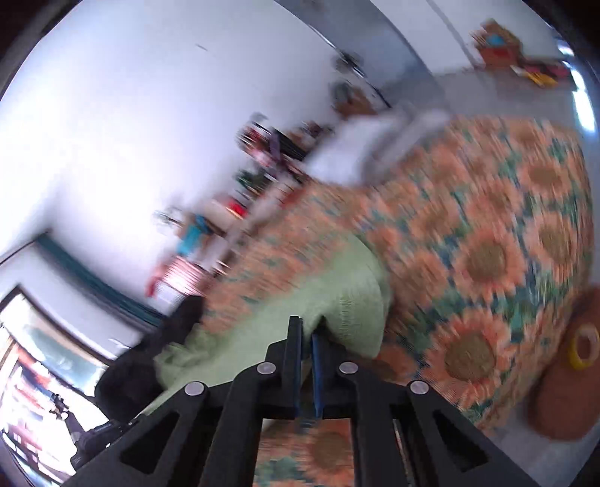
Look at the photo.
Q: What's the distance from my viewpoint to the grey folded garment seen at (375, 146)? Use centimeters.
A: approximately 34.6 centimeters
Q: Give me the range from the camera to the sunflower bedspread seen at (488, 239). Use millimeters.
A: approximately 168 millimeters
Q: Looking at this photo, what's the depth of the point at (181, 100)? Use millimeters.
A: approximately 1796 millimeters
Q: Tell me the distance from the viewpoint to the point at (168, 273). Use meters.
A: approximately 2.231 meters
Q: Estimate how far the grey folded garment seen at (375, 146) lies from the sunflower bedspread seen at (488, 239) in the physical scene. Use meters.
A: approximately 0.257 meters
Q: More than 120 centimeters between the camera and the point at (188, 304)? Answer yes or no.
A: no
